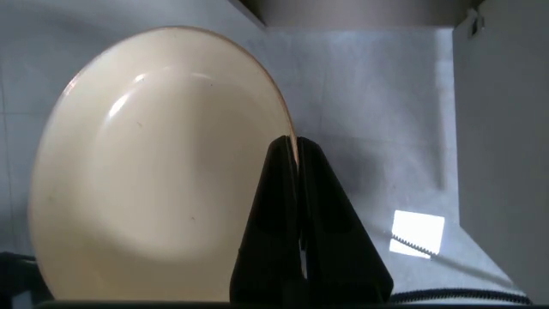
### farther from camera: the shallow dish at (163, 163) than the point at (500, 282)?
No

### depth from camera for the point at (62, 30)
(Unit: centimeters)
62.6 centimeters

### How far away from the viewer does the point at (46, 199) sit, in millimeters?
152 millimeters

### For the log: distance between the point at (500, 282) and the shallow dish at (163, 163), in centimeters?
86.2 centimeters

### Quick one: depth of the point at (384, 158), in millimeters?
720 millimeters

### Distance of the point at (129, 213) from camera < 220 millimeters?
Yes

